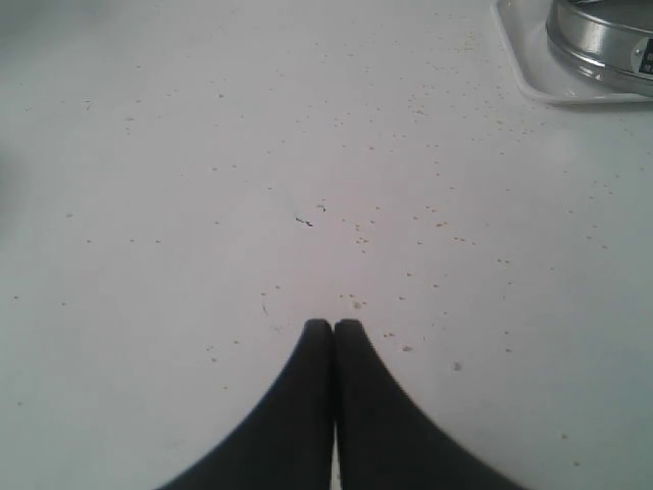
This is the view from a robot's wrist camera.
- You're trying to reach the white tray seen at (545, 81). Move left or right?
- Right, judging by the image.
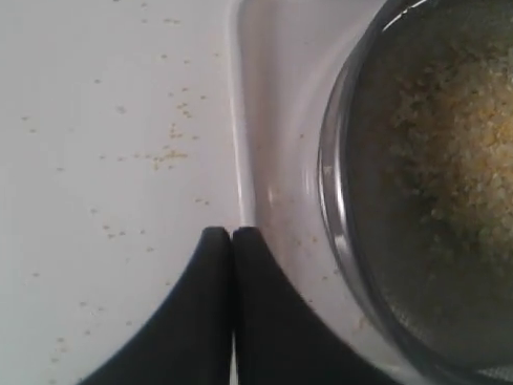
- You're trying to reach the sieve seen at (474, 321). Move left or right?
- Right, judging by the image.
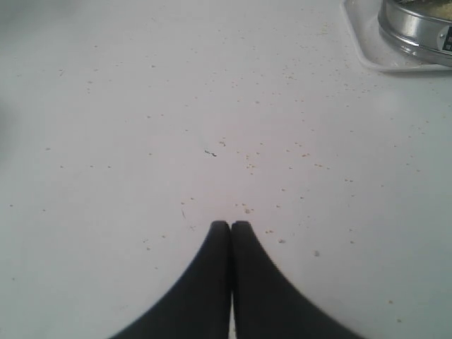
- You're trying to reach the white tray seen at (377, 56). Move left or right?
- Right, judging by the image.
